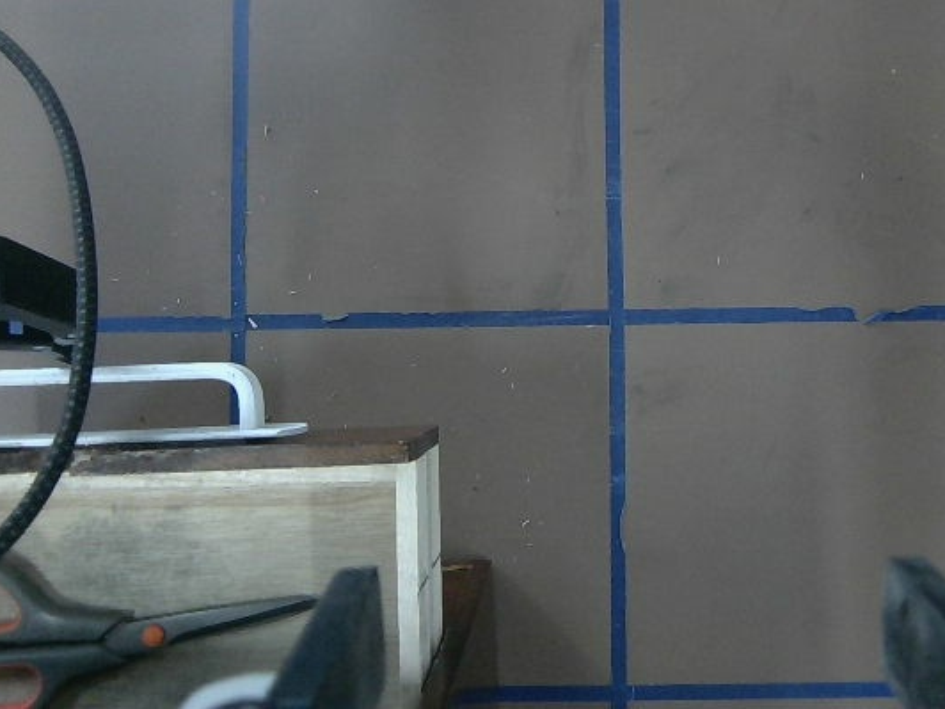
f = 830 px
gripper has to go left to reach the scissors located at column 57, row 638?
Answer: Yep
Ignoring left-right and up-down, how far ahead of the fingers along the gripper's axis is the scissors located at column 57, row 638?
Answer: Roughly 6.9 inches ahead of the tips.
